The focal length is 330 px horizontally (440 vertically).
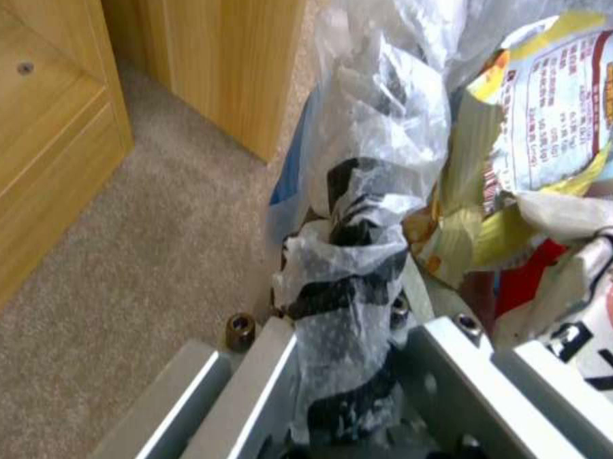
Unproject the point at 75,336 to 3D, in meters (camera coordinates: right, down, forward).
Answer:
(-0.239, 0.083, 0.332)

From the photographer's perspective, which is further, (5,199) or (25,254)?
(25,254)

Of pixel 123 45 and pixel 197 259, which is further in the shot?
pixel 123 45

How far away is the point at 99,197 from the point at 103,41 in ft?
0.463

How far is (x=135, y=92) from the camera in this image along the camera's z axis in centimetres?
46.1

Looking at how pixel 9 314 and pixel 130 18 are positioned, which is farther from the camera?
pixel 130 18

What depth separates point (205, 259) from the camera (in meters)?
0.398

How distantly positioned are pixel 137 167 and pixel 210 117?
11.4 cm

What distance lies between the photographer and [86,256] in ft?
1.191

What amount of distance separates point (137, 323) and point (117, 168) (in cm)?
15.8

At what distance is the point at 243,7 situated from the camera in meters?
0.340

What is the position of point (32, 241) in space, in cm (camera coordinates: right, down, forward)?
(-28.1, 0.9, 32.7)

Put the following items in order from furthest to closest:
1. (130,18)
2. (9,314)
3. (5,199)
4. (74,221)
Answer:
(130,18) > (74,221) > (9,314) > (5,199)

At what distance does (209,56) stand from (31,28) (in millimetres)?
188

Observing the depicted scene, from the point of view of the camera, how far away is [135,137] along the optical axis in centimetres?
43.4

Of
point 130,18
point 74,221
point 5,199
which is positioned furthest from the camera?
point 130,18

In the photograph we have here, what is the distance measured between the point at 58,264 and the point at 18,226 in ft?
0.186

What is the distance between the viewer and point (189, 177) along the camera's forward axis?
1.420 ft

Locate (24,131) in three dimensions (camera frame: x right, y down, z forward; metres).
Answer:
(-0.269, -0.070, 0.304)

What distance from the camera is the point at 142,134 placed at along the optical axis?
17.27 inches

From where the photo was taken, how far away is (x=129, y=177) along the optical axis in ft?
1.349

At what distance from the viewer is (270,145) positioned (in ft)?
1.473

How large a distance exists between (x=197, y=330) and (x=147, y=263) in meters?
0.085
